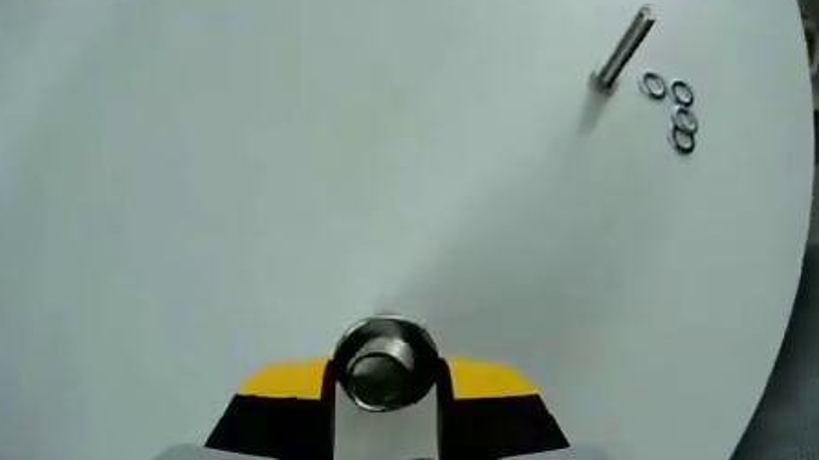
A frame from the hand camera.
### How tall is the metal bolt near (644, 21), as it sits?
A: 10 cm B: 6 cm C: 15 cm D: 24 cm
B

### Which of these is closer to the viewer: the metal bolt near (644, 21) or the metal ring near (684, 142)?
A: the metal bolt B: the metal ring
A

